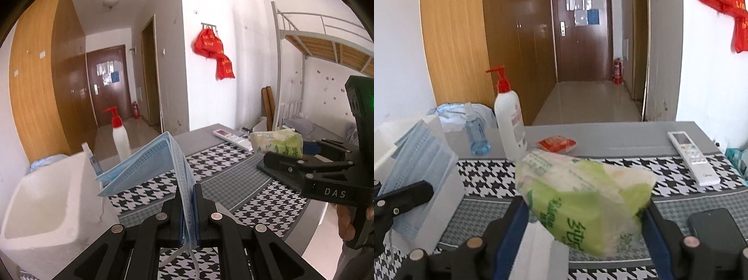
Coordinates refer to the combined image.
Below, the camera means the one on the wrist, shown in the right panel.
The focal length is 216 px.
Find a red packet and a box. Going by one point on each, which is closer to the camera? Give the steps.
Red packet: pixel (557, 144), depth ≈ 44.4 cm
Box: pixel (446, 201), depth ≈ 29.2 cm
Depths: 29.2 < 44.4
Answer: box
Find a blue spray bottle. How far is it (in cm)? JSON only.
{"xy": [475, 134], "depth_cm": 44.8}
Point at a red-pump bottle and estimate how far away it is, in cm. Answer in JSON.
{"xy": [510, 123], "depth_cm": 40.2}
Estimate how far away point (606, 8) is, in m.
3.118
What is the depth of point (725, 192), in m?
0.320
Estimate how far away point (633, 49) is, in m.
2.512
